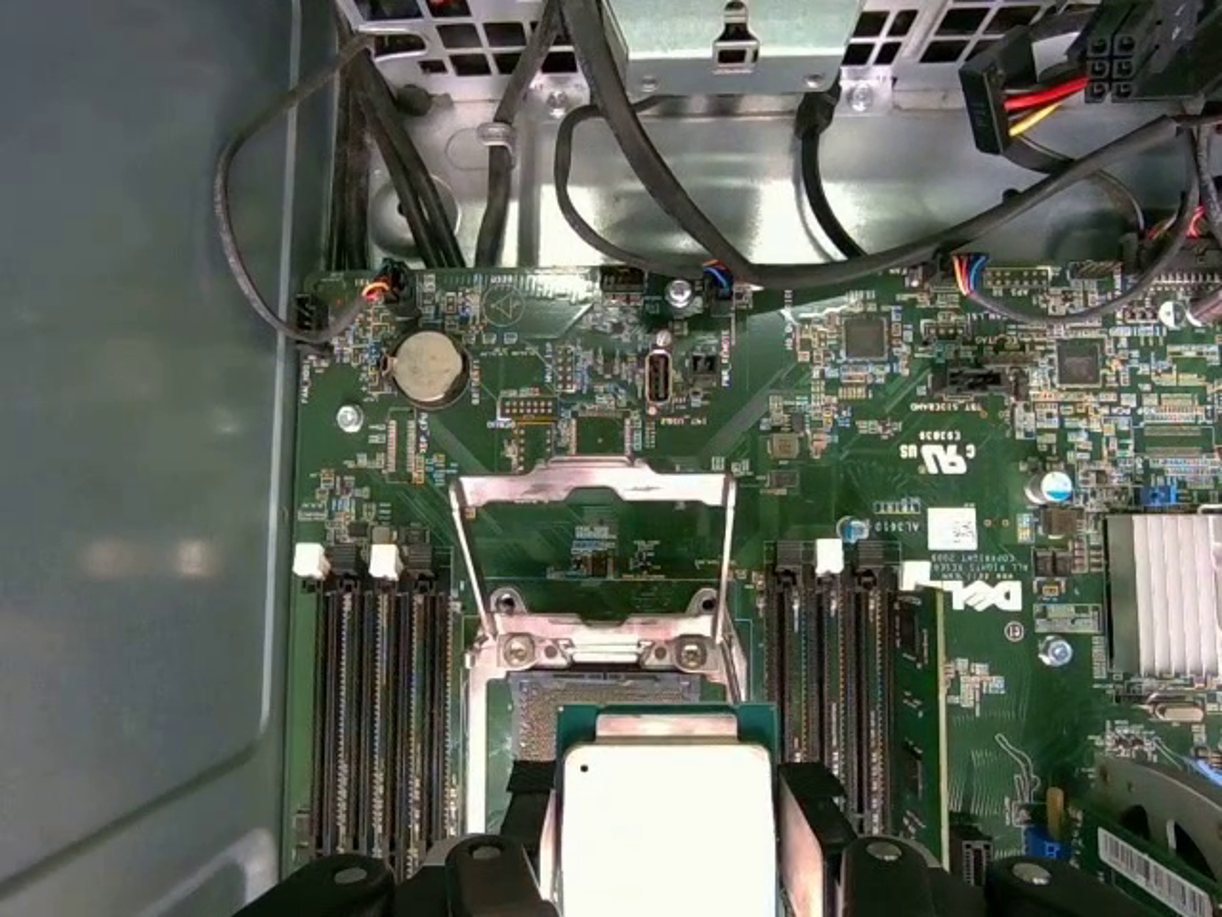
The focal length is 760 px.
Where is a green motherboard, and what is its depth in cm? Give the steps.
Position in the image: (927, 459)
Endpoints: (296, 569), (1109, 592)
Size in the image = √((1109 - 296)² + (592 - 569)²) = 813 px
Actual size ≈ 21.7 cm
Distance = focal length · actual size / size in the image = 760 · 21.7 / 813 = 20.3 cm
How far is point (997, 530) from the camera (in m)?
0.205
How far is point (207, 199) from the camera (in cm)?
17.9
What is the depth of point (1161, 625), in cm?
19.2
